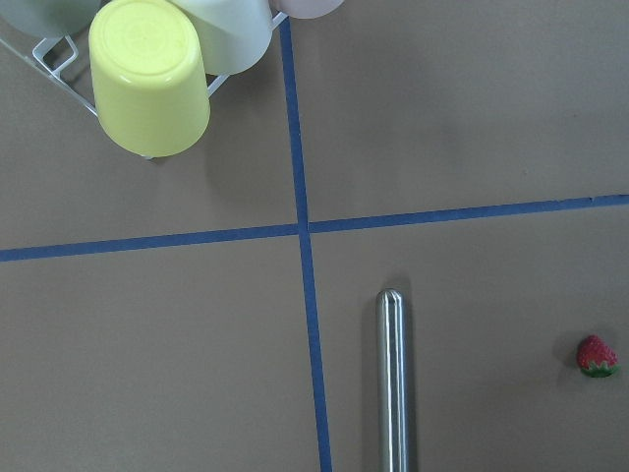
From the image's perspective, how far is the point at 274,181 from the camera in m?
0.40

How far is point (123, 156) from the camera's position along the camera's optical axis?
1.297ft

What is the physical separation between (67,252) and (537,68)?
44.9 centimetres

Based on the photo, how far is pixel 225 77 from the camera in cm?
39.9

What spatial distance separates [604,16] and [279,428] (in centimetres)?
47.9

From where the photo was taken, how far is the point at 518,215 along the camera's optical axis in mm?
413

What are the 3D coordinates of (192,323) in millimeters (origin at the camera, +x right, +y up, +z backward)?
(-106, -73, -394)

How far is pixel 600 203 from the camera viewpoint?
0.42 metres

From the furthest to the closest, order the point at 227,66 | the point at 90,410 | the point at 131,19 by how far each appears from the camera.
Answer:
the point at 90,410 > the point at 227,66 > the point at 131,19

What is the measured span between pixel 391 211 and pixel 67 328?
0.30 metres

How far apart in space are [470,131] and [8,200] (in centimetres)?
40.8

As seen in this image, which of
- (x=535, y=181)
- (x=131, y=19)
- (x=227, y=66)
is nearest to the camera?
(x=131, y=19)

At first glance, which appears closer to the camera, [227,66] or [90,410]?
[227,66]

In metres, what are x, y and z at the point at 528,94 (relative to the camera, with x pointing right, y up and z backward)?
(0.195, 0.131, -0.417)

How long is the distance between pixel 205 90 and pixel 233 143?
0.10 m

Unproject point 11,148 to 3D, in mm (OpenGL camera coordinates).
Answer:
(-261, 77, -391)

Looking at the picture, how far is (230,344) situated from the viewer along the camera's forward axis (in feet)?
1.30

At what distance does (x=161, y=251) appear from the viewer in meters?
0.40

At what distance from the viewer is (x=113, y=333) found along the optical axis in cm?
39.0

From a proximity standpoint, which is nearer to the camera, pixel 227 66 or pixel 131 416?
pixel 227 66

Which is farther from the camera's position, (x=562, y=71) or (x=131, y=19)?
(x=562, y=71)

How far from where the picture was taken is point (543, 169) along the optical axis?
16.35 inches

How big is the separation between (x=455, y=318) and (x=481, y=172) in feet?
0.43
